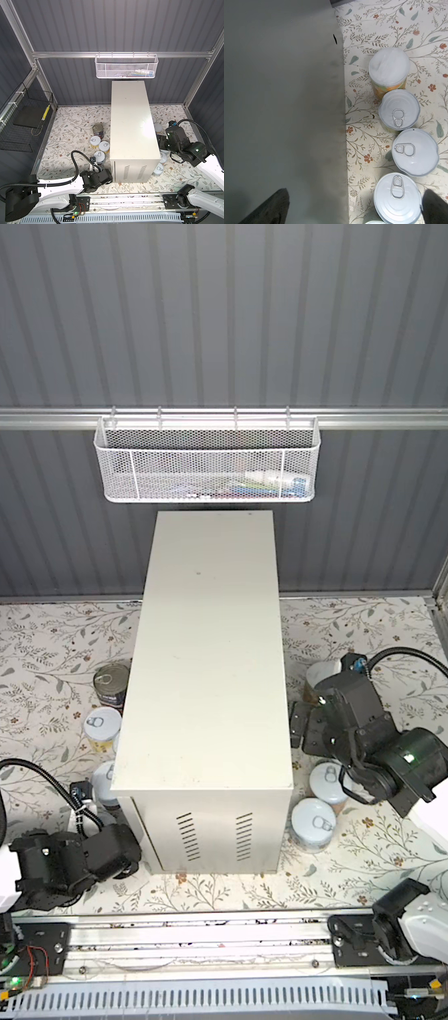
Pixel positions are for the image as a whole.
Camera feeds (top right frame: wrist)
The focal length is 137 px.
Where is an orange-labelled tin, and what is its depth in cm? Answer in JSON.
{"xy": [389, 67], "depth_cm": 25.3}
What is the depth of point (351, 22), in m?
0.415
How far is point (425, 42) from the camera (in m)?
0.343
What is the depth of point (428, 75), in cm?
32.0
